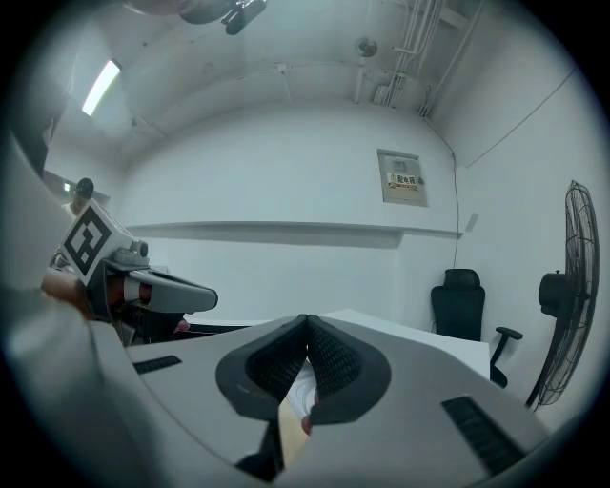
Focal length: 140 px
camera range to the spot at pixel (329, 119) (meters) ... 1.202
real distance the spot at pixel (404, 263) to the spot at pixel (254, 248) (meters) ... 1.283
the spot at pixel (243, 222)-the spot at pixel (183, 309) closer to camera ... spot at pixel (183, 309)
